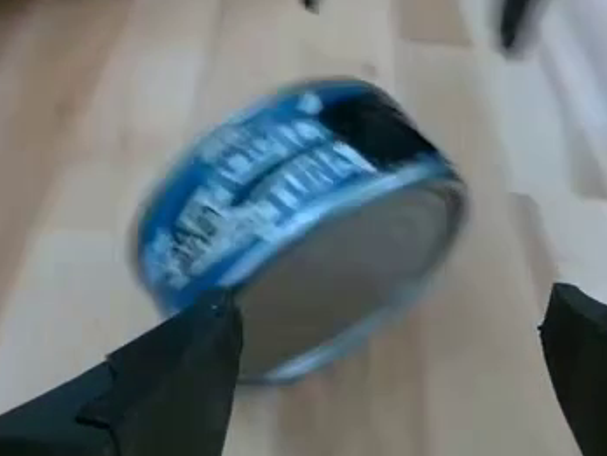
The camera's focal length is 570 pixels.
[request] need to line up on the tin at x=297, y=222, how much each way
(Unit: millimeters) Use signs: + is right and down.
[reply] -18, -16
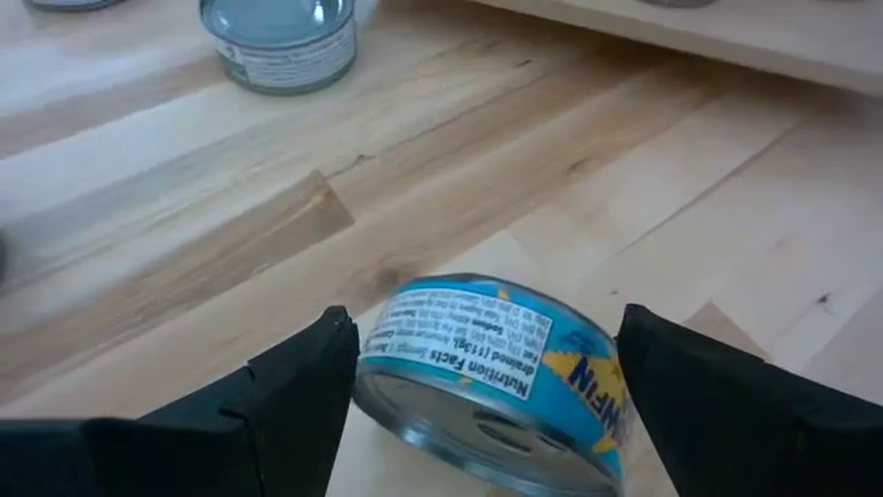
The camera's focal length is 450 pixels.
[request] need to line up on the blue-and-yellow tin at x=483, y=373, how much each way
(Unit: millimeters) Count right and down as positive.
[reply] -1, +5
